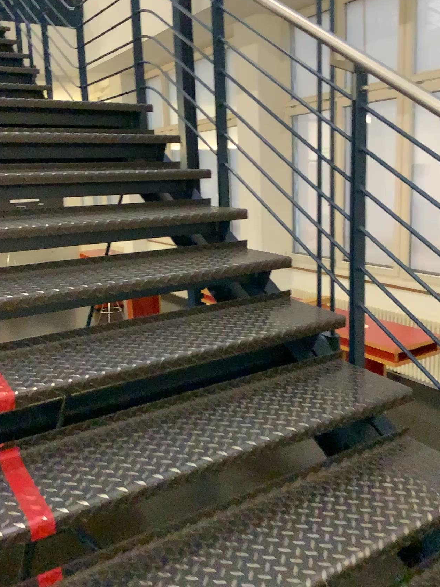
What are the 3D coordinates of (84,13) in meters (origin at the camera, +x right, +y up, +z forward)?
(-0.95, 1.96, 3.84)

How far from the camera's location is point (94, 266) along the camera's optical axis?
189 cm

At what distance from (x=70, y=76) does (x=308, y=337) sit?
117 inches

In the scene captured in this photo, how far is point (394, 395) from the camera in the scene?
1.75 meters

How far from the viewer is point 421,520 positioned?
1.40 m

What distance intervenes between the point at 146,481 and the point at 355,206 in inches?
45.1

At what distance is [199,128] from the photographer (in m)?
2.60

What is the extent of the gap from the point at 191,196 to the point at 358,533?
1.62m

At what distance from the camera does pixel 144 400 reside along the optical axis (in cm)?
172

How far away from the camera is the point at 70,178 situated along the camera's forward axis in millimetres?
2239

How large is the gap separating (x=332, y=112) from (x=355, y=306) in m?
0.70

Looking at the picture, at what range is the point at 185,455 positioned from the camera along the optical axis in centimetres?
137

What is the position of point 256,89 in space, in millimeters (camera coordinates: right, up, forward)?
(152, 847, 2273)

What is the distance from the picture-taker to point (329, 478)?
1560 mm

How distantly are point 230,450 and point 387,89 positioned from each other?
3.96 ft

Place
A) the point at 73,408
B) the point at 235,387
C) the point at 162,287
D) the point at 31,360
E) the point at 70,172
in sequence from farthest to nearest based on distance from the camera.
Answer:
the point at 70,172 > the point at 162,287 > the point at 235,387 > the point at 73,408 > the point at 31,360

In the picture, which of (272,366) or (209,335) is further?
(272,366)

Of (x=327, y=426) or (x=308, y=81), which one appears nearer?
(x=327, y=426)

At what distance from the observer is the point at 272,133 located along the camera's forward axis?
222 centimetres

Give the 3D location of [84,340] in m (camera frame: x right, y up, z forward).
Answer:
(-0.40, -0.14, 1.66)

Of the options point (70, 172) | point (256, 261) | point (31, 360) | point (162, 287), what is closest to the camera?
point (31, 360)

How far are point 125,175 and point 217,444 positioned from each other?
1.34m

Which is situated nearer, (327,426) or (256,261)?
(327,426)
